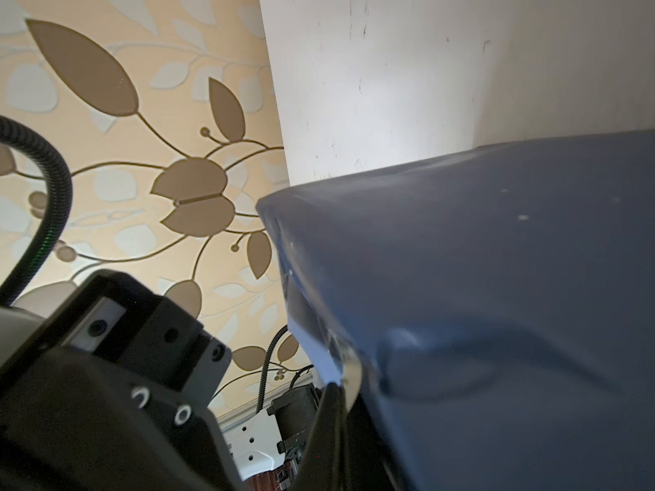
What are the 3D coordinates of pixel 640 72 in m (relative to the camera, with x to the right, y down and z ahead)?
(0.117, -0.060, 0.096)

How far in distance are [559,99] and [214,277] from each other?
2.207 feet

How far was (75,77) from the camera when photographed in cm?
46.6

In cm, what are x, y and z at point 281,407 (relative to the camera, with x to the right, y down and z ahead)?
(-6.8, 23.0, 42.7)

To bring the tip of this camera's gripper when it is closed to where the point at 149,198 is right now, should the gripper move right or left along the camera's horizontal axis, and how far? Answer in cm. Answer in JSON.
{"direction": "left", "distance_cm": 35.8}

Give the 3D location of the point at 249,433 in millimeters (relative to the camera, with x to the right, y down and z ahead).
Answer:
(-113, 256, 412)

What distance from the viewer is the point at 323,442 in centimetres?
6.6

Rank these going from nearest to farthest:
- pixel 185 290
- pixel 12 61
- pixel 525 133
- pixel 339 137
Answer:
pixel 525 133
pixel 339 137
pixel 12 61
pixel 185 290

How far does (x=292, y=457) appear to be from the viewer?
6.6 cm

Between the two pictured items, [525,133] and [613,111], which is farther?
[525,133]

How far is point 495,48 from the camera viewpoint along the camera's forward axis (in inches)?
5.48

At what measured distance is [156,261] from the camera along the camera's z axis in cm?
60.2

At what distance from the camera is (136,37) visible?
0.48 m

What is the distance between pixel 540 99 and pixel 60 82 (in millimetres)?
656

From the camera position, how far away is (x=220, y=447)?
0.306 ft

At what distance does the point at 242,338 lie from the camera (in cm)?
75.0

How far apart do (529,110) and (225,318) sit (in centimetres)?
72.0

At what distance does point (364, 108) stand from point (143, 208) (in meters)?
0.51

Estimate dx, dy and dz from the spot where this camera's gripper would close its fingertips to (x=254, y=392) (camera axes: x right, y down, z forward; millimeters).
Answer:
(-216, 350, 727)

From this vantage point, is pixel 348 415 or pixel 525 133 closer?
pixel 348 415

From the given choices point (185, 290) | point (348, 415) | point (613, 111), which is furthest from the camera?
point (185, 290)

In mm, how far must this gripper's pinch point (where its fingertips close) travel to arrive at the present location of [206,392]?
84

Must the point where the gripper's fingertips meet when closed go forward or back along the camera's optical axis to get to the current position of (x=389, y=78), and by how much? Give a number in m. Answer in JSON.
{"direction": "forward", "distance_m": 0.119}

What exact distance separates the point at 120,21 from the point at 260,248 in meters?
0.46

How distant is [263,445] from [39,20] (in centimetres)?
68.0

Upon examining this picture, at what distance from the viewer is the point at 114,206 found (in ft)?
1.78
